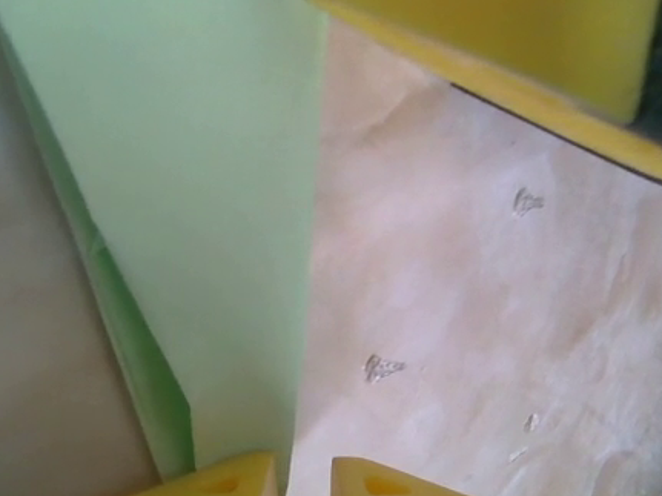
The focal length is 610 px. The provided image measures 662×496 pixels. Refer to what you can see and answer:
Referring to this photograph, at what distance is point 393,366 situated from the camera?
11.7 cm

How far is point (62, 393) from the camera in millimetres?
69

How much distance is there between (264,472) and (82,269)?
38 mm

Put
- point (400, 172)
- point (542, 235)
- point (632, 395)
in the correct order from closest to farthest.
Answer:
point (400, 172)
point (542, 235)
point (632, 395)

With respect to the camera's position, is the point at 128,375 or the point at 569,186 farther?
the point at 569,186

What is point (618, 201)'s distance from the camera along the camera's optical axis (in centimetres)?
17.7

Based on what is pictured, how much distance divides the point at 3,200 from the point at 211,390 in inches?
1.47

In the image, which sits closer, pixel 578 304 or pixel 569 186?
pixel 569 186

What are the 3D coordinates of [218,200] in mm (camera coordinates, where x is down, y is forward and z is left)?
(-6, 75, 14)

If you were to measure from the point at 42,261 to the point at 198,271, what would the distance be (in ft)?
0.063

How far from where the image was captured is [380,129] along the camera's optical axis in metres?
0.097

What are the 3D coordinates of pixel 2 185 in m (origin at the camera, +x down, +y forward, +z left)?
(-0.006, 0.059, 0.033)

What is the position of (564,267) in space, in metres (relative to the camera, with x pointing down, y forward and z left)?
(0.005, 0.162, -0.061)

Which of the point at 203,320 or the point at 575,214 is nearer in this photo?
the point at 203,320

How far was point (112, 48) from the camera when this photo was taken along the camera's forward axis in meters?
0.061

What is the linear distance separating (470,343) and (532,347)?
33 mm

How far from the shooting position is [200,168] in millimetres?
72

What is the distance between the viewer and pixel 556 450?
0.195 m

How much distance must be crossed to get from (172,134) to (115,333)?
25mm

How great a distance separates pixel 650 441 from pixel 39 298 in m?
0.293

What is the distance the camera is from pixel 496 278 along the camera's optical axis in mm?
137

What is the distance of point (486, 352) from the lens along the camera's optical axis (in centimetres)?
14.3

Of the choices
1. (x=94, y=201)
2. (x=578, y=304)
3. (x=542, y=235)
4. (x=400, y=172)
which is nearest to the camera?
(x=94, y=201)
